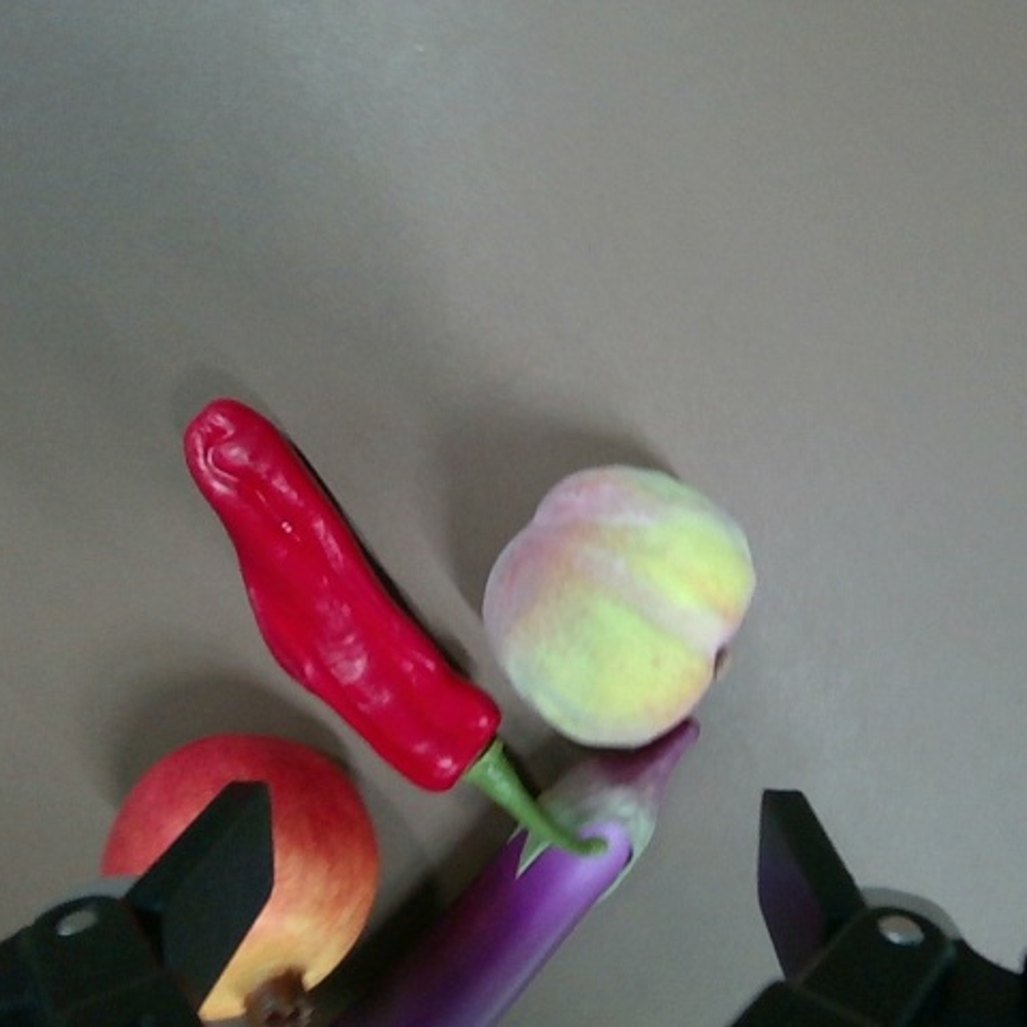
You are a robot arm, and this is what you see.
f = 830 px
If you flipped this picture across its horizontal axis, on which side of the yellowish-pink peach at (621, 608) would the red chili pepper at (336, 612) be: left or right?
Answer: Left
If the red pomegranate-like fruit at (324, 856) tows the yellowish-pink peach at (621, 608) behind it, which way is the pair heading in the image, right or left?
Answer: Left
Sweeping a vertical line from the image's left edge toward its right, would it reach the red chili pepper at (336, 612) before the purple eggplant at (520, 921)?
Answer: Yes
To approach the red pomegranate-like fruit at (324, 856) from the side facing the purple eggplant at (520, 921), do I come in from the right or left, in the camera view?
Answer: Right
